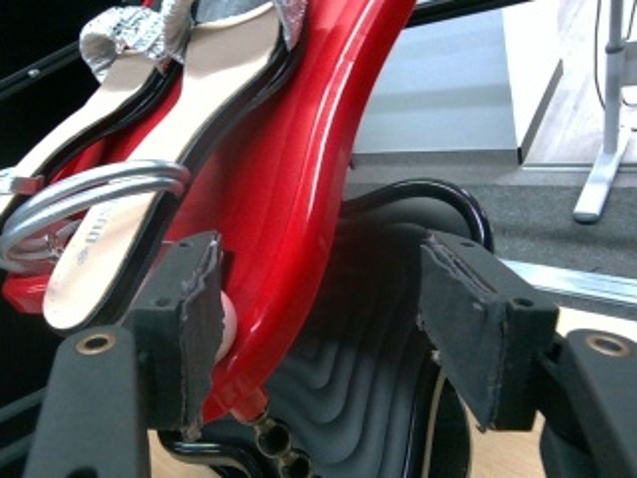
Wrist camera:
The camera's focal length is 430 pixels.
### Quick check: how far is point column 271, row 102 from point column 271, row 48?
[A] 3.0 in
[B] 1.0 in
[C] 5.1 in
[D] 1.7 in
B

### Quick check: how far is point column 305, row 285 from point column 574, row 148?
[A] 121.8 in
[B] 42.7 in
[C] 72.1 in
C

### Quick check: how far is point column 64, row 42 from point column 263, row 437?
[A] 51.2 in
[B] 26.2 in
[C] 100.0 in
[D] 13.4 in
A

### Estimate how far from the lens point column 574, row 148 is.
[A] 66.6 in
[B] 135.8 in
A

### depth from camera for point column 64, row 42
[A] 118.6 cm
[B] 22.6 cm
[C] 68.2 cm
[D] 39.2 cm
A

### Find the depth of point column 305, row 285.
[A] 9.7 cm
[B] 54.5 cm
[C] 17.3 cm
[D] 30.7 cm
C

